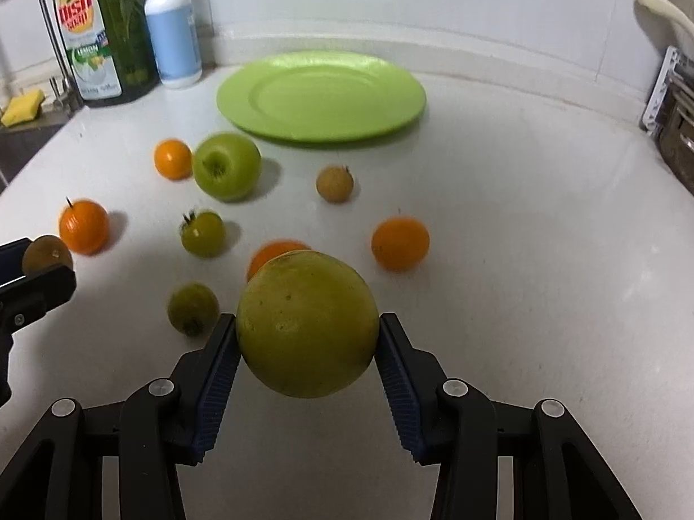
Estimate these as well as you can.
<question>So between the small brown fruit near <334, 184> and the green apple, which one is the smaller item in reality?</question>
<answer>The small brown fruit.</answer>
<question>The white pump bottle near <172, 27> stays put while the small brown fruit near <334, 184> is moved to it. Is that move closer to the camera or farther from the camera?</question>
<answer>Farther.</answer>
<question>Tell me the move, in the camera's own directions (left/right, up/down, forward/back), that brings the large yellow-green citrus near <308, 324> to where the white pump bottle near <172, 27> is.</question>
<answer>Left by 163 mm; up by 270 mm; forward by 249 mm.</answer>
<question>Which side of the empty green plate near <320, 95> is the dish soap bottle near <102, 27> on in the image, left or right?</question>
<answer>Left.</answer>
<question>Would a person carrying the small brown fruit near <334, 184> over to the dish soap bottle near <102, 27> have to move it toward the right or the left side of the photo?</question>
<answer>Left.</answer>
